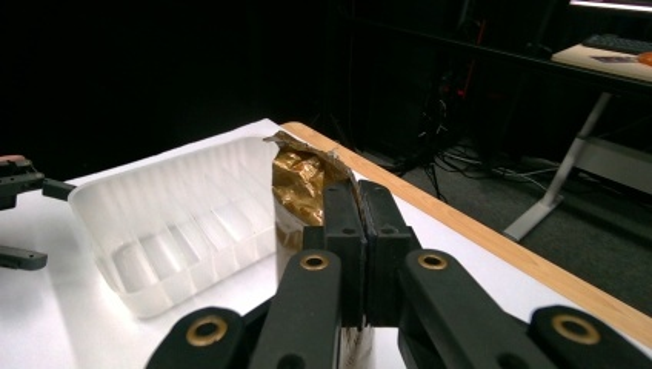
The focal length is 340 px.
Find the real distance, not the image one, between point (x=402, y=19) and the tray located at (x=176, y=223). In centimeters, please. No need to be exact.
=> My estimate is 144 cm.
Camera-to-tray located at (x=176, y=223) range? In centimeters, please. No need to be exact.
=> Roughly 44 cm.
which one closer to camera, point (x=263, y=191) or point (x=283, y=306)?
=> Closer: point (x=283, y=306)
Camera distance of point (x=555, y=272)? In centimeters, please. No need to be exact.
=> Estimated at 42 cm.
